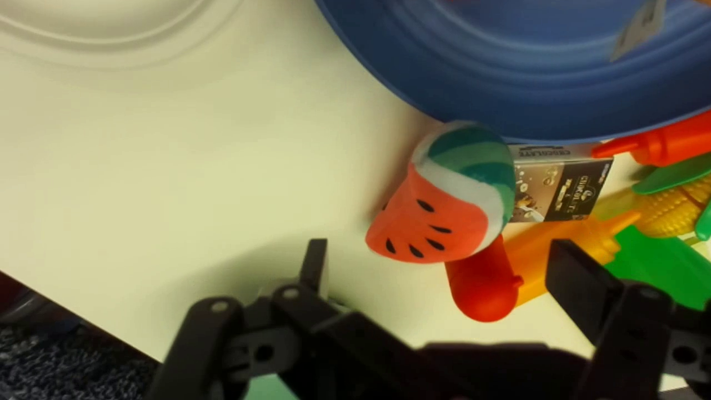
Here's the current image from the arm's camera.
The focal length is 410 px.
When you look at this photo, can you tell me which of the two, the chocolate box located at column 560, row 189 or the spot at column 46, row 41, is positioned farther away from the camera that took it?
the chocolate box located at column 560, row 189
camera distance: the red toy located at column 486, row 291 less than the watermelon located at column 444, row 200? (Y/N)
N
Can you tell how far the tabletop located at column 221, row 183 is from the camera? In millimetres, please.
251 millimetres
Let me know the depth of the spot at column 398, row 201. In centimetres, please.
21 centimetres
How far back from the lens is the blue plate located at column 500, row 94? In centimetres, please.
20 centimetres
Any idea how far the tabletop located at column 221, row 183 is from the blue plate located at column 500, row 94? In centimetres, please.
17 centimetres
